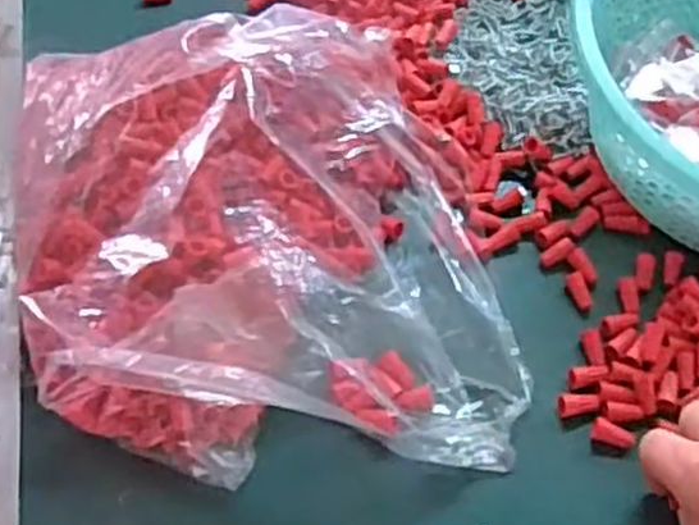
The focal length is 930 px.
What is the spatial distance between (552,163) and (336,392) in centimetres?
22.4

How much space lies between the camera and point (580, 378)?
20.71 inches

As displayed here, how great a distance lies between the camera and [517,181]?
615 millimetres

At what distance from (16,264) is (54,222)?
0.176 ft

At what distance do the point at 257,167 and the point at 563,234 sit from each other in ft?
0.655

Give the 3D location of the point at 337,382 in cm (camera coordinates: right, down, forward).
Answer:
(-0.6, 6.5, 52.2)

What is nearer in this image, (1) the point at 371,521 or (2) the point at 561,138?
(1) the point at 371,521

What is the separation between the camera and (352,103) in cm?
59.8

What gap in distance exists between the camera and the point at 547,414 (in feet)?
1.706

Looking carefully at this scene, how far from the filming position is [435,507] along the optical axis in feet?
1.633

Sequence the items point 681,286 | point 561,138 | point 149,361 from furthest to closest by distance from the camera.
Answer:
point 561,138, point 681,286, point 149,361

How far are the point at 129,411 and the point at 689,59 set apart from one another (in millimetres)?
421

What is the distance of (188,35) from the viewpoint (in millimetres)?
598

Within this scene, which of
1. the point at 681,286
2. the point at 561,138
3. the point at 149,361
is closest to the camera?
the point at 149,361

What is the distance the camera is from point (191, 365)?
0.496 meters

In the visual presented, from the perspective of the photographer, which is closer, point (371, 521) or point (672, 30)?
point (371, 521)

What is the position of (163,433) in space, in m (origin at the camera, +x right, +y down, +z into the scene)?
(-0.097, 0.089, 0.512)

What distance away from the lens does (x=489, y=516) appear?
0.493 meters

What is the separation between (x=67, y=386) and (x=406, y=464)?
18.4cm

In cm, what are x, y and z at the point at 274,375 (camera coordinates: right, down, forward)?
(-3.9, 6.0, 50.9)

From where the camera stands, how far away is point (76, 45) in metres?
0.705

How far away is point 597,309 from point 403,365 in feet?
0.425
